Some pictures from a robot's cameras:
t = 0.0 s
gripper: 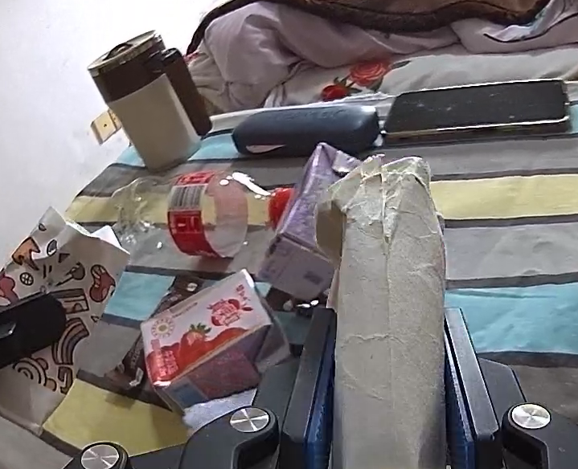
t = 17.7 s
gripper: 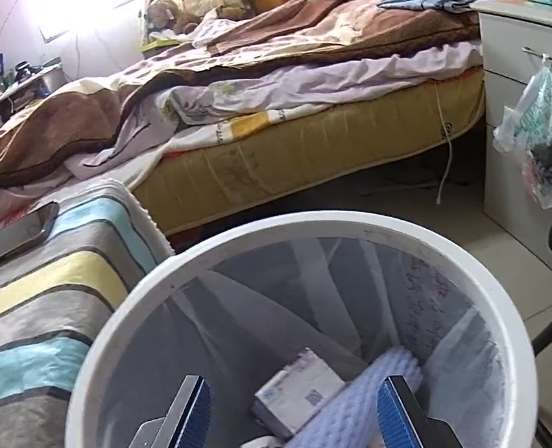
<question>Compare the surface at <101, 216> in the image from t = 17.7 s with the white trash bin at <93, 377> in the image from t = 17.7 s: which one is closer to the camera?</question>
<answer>the white trash bin at <93, 377> in the image from t = 17.7 s</answer>
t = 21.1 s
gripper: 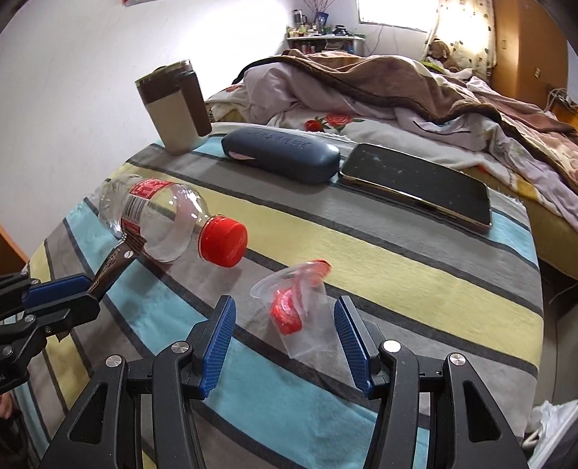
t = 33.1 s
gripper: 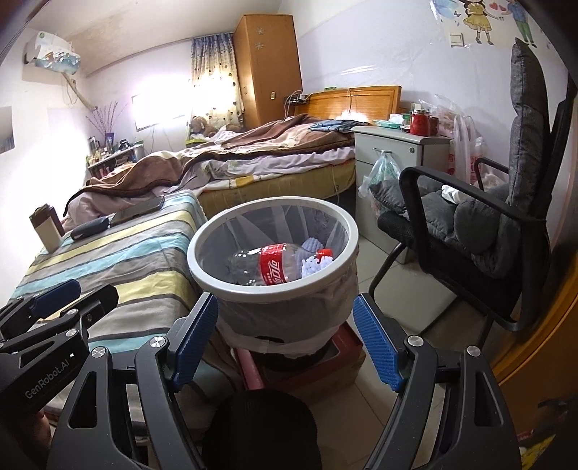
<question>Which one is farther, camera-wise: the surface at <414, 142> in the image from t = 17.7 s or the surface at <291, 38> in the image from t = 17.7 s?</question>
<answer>the surface at <291, 38> in the image from t = 17.7 s</answer>
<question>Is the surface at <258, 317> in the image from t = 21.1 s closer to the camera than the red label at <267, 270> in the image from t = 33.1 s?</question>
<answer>yes</answer>
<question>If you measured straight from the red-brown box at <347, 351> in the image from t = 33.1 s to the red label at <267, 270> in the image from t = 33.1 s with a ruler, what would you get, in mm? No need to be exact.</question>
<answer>270 mm</answer>
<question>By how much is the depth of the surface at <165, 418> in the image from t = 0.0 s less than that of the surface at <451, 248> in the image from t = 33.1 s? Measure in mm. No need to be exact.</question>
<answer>104 mm</answer>
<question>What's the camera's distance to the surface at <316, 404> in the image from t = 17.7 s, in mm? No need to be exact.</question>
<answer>234 mm</answer>
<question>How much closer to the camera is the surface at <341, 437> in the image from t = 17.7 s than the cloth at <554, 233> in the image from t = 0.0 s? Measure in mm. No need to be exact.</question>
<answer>47 mm</answer>
